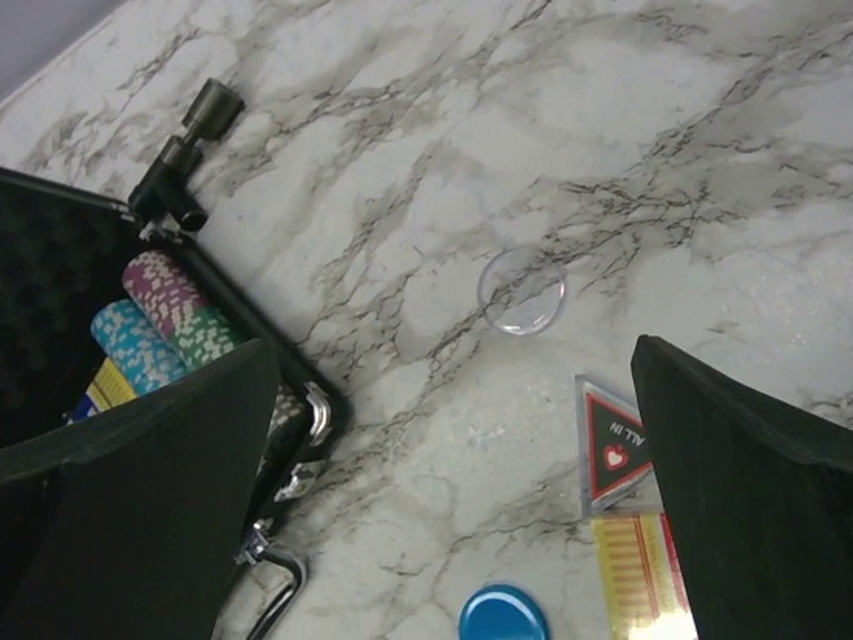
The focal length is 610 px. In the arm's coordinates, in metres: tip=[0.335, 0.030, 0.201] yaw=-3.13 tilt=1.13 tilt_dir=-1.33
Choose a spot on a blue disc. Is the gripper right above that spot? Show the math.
Blue disc: at (499, 612)
Spot straight below the gripper: (621, 375)
Error right in the image ≈ -0.071 m
Error up in the image ≈ -0.123 m
Image right, in the arm's axes = (cos(yaw), sin(yaw)) = (cos(-3.13), sin(-3.13)) = (-1.000, -0.012)
Image up, in the arm's axes = (-sin(yaw), cos(yaw)) = (0.012, -1.000)
Move = error right × image right + error up × image up = -0.071 × (-1.000, -0.012) + (-0.123) × (0.012, -1.000) = (0.070, 0.124) m
Goal = tip + move = (0.335, 0.030) + (0.070, 0.124) = (0.405, 0.154) m
Distance to move = √(0.070² + 0.124²) = 0.142 m
Lined up (within 0.02 m)? 0.142 ≥ 0.02, so no
